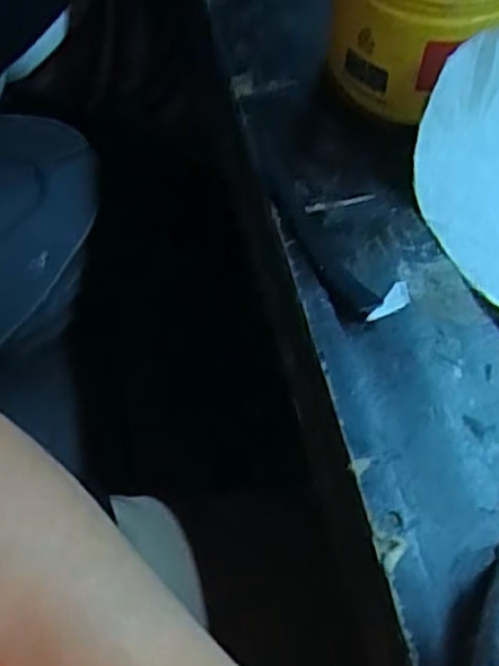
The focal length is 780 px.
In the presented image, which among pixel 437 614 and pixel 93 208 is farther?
pixel 93 208

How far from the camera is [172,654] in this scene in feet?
0.759

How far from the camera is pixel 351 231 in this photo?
15.06 inches

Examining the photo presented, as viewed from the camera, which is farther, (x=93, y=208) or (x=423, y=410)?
(x=93, y=208)

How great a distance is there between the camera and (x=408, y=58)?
36.4 centimetres

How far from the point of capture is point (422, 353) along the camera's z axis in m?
0.354

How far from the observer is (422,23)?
1.138ft

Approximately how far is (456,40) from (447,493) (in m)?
0.195

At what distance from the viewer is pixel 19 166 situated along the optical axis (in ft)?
1.978

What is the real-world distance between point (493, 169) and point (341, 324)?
11.4 cm

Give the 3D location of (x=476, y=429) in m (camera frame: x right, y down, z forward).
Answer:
(0.098, 0.042, 0.338)

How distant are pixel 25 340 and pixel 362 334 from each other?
0.307 m

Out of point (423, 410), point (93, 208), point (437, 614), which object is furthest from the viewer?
point (93, 208)

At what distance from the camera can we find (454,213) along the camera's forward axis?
1.261 ft

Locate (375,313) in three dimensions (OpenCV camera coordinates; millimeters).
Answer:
(57, -8, 360)

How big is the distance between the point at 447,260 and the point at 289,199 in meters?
0.083

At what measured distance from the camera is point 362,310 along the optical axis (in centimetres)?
35.8

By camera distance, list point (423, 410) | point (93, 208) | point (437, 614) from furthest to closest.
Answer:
point (93, 208)
point (423, 410)
point (437, 614)

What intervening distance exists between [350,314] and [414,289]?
3.4cm

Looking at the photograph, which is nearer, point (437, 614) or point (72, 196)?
point (437, 614)

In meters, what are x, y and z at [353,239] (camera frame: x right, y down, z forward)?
(0.050, -0.044, 0.381)

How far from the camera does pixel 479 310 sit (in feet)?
1.196

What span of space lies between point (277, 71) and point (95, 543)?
28.2cm
